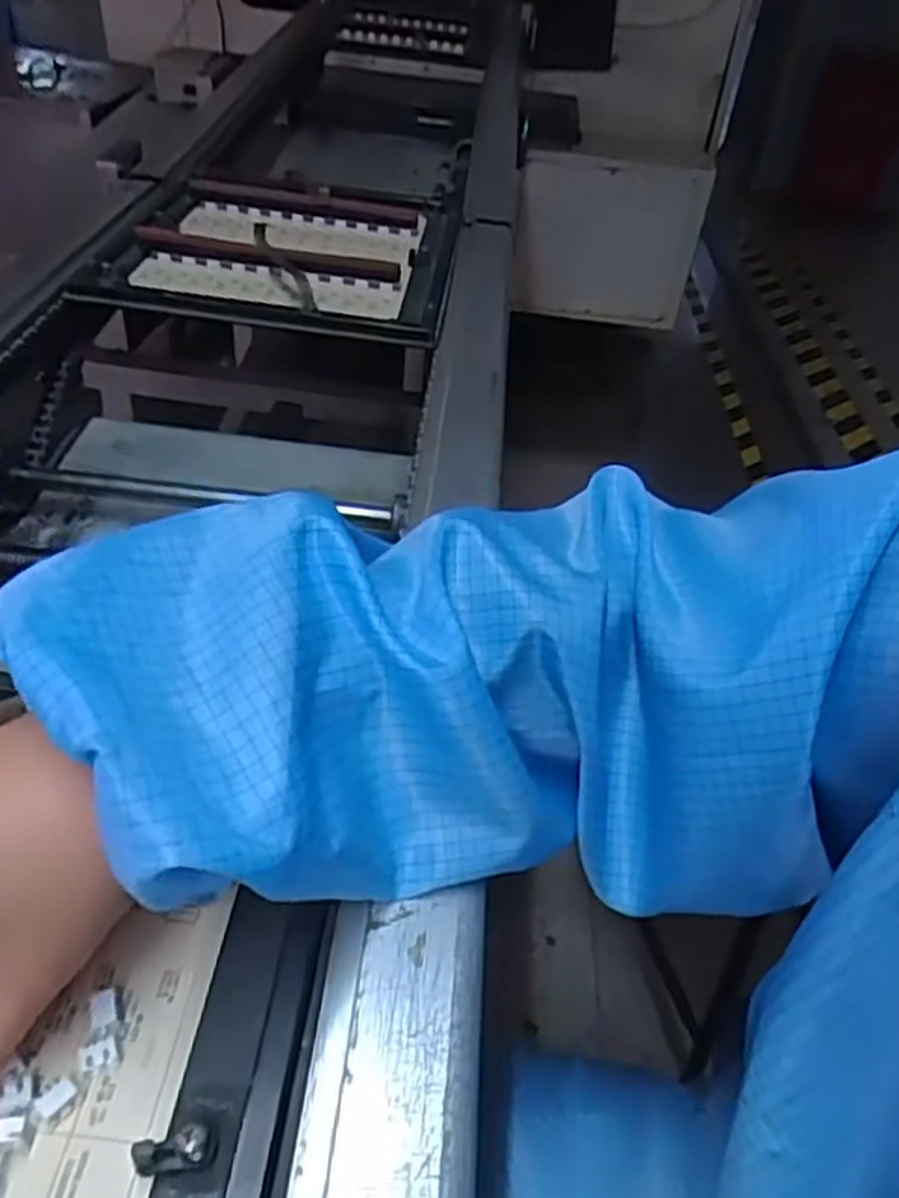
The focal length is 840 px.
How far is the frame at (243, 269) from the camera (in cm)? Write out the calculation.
Endpoints: (69, 289), (434, 333)
Actual span ≈ 31.0 cm
Span in pixels = √((434 - 69)² + (333 - 289)²) = 368 px
Depth = focal length · actual span / span in pixels = 840 · 31.0 / 368 = 70.8 cm
